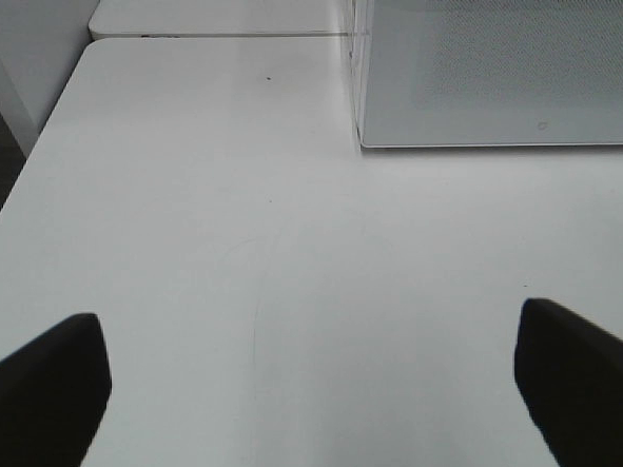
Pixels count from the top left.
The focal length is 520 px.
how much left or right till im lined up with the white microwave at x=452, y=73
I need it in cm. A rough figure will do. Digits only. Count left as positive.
-13
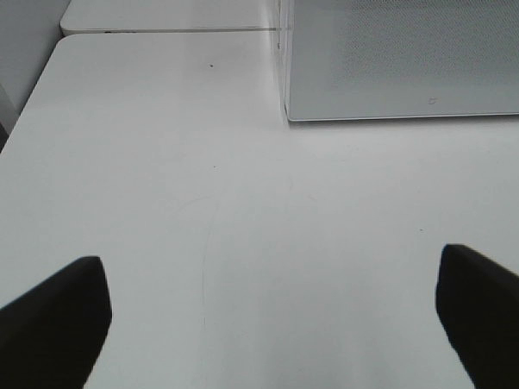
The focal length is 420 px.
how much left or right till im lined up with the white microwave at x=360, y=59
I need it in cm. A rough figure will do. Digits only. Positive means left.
-10
